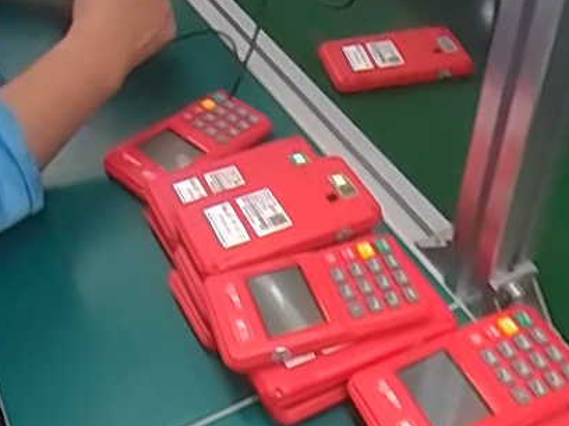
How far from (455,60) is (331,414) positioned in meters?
0.399

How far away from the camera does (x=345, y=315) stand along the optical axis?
1.524 ft

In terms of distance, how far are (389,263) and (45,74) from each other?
310 millimetres

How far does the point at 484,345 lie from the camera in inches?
18.39

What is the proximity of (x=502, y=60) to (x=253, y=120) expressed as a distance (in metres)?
0.277

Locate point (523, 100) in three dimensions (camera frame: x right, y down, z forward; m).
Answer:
(0.124, -0.058, 0.408)

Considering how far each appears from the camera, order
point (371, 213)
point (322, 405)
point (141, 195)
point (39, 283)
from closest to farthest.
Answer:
point (322, 405) → point (371, 213) → point (141, 195) → point (39, 283)

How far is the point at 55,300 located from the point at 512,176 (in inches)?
16.16

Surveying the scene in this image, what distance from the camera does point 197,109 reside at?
0.662m

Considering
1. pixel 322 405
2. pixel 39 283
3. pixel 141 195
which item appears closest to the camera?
pixel 322 405

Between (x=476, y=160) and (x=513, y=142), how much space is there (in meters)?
0.032

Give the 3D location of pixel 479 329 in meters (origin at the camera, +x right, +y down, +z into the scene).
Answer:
(0.118, 0.071, 0.479)

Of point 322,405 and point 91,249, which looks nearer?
point 322,405

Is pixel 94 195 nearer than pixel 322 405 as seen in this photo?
No

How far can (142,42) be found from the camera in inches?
24.92

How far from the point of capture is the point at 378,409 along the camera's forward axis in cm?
44.4

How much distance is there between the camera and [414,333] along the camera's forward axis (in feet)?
1.548

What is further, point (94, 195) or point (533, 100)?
point (94, 195)

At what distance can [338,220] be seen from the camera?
0.522 m

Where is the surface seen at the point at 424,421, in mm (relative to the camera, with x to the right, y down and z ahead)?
(78, 116, 439)

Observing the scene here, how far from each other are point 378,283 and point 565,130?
5.51 inches

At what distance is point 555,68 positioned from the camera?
15.29 inches

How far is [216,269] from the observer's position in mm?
493
